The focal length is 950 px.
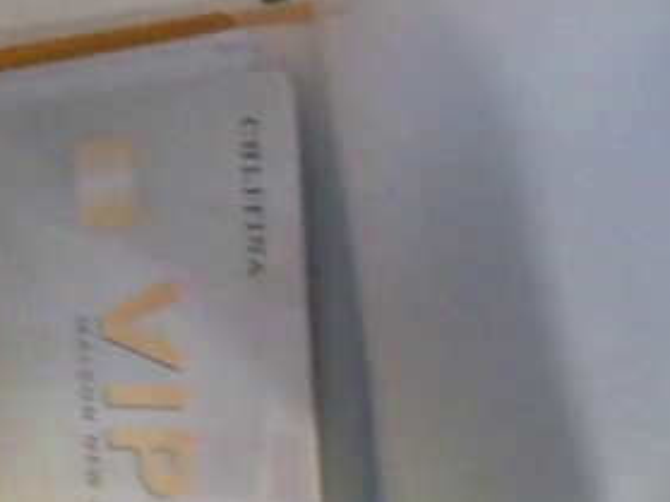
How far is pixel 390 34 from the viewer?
0.349ft

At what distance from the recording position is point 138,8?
13.4cm

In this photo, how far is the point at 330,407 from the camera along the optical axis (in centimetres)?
10.9

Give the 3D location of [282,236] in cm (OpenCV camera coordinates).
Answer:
(-0.6, -0.2, 11.3)

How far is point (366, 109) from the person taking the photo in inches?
4.28

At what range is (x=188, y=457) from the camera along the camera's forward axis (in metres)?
0.117

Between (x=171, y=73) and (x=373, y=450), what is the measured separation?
53 mm

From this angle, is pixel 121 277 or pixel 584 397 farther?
pixel 121 277

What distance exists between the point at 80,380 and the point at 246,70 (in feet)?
0.149

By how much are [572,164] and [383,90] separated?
2.3 centimetres

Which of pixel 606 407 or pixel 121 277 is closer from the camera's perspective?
pixel 606 407

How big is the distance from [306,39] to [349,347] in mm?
38

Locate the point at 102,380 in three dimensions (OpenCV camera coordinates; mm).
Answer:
(-30, 17, 124)

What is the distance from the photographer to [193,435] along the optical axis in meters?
0.117

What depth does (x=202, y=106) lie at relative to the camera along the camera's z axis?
0.388 ft

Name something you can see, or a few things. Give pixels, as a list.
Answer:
- clear sleeves (642, 327)

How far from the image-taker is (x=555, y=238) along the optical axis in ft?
0.321
